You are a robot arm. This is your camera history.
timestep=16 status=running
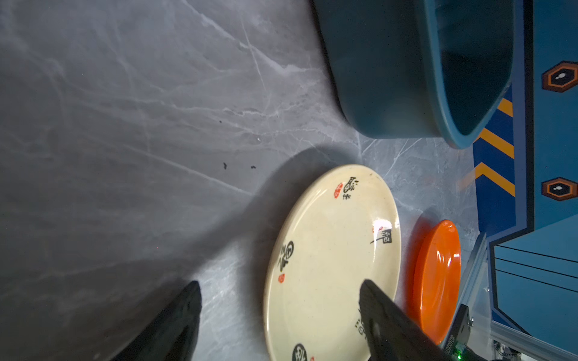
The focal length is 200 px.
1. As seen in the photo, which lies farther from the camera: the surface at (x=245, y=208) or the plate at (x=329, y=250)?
the plate at (x=329, y=250)
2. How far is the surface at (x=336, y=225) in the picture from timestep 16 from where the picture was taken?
It's roughly 16.1 cm from the lens.
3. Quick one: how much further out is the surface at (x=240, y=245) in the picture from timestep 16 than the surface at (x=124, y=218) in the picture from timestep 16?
It's 3.2 cm deeper.
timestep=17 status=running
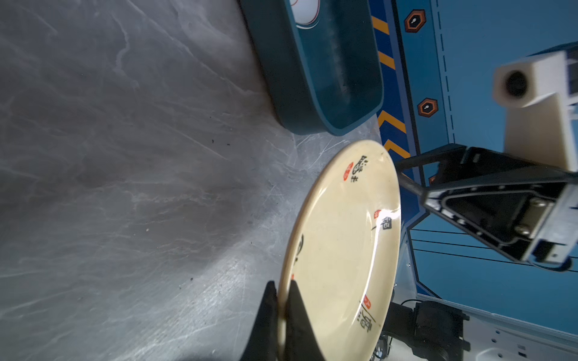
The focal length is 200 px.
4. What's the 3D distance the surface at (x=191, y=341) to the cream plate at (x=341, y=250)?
roughly 14.8 cm
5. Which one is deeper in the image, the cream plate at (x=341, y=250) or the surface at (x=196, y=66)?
The surface at (x=196, y=66) lies farther out.
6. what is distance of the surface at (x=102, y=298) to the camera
13.5 cm or so.
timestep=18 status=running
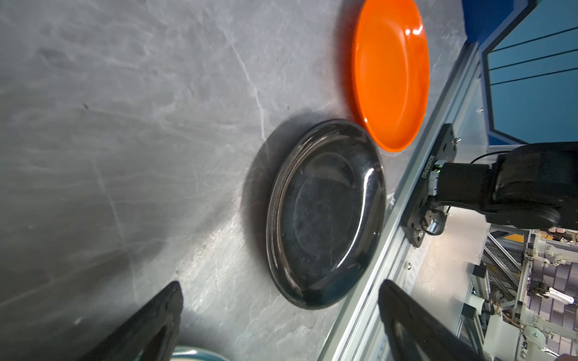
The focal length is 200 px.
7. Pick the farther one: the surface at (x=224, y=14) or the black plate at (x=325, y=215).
The black plate at (x=325, y=215), I'd say.
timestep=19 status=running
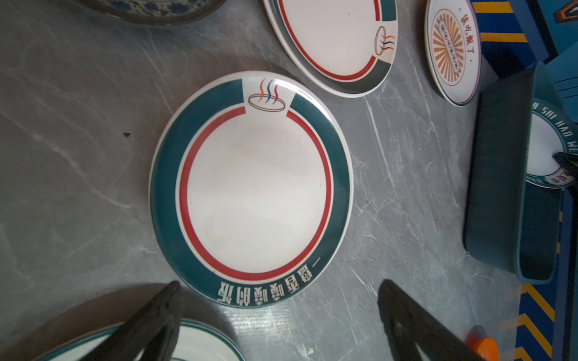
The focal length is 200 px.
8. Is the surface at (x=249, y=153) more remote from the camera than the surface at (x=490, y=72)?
No
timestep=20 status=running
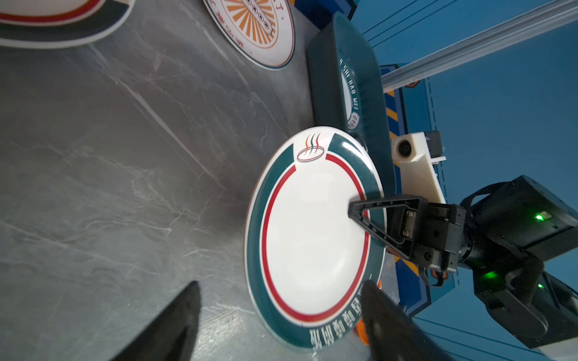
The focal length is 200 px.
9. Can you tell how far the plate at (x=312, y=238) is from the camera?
Depth: 19.2 cm.
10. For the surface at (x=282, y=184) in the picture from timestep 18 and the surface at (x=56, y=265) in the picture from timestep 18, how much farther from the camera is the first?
Roughly 5.4 cm.
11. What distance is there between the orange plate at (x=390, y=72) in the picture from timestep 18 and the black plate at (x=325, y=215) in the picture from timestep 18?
I get 17.1 cm.
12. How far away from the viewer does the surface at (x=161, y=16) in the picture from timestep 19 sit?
The depth is 13.7 cm.
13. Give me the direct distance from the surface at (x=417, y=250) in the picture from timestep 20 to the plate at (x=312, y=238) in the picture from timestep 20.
approx 11.7 cm
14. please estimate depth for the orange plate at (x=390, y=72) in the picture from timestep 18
The camera is 22.8 cm from the orange plate at (x=390, y=72) in the picture from timestep 18.
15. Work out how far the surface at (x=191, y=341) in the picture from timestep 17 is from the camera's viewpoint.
Looks like 17.3 cm.
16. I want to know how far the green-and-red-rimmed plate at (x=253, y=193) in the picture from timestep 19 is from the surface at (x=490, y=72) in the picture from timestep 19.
Approximately 56.9 cm.
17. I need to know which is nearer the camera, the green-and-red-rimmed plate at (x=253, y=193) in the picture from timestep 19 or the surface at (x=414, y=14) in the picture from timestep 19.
Should be the green-and-red-rimmed plate at (x=253, y=193) in the picture from timestep 19.
